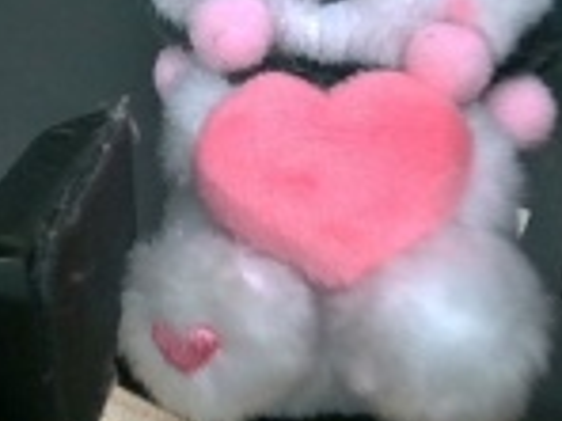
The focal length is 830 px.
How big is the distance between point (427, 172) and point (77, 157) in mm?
38

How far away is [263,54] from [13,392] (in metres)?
0.046

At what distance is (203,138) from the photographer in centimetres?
7.9

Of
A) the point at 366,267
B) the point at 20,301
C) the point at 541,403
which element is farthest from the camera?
the point at 541,403

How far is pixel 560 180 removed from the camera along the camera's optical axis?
0.138 meters

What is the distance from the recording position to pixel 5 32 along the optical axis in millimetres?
145

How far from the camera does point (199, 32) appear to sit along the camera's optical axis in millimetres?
96

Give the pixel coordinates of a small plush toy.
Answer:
(339,70)

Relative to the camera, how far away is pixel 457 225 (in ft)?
0.295

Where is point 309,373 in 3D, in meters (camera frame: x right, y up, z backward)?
(0.003, -0.018, -0.094)

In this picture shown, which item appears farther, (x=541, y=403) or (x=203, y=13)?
(x=541, y=403)

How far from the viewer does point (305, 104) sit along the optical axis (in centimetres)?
7.8

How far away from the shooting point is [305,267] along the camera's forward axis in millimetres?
90

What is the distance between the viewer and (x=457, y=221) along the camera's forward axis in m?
0.090

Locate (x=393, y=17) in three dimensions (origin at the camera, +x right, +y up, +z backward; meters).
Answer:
(0.014, 0.023, -0.098)

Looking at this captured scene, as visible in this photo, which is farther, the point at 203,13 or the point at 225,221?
the point at 203,13
